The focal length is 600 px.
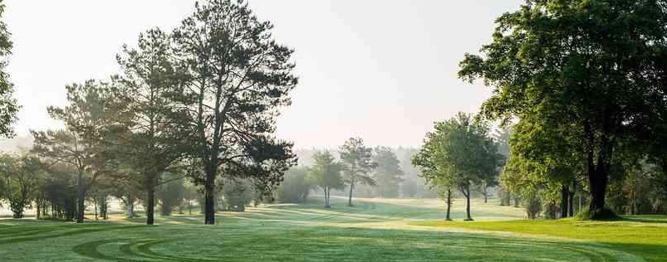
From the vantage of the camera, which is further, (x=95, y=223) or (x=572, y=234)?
(x=95, y=223)

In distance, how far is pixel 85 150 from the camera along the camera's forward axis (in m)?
65.6

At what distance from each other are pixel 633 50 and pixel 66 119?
178 ft

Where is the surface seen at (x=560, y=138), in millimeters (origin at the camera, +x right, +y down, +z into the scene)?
(15228, 481, 39221)

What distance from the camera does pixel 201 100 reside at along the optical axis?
4876 centimetres

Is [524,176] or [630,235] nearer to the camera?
[630,235]

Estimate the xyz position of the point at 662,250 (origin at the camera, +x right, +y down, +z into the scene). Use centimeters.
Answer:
(1087, 397, 1920)

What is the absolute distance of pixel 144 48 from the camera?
52.8m

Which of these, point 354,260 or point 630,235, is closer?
point 354,260

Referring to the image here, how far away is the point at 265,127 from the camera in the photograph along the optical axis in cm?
4972

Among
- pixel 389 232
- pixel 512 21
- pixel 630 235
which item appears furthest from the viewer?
pixel 512 21

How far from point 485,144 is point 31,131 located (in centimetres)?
5434

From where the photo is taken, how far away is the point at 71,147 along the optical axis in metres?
67.9

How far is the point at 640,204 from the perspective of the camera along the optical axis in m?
60.0

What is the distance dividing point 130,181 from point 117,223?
18.5 metres

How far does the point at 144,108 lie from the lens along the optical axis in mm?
50374

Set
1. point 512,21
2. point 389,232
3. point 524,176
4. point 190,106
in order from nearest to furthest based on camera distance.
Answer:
1. point 389,232
2. point 512,21
3. point 190,106
4. point 524,176

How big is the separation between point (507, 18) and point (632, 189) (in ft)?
99.8

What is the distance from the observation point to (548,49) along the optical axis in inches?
1473

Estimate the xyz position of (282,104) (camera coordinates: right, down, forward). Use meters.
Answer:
(-4.28, -2.30, 50.91)

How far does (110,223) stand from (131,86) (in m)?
15.0

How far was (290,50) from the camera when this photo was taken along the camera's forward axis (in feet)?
166

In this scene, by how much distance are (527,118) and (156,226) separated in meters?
25.0
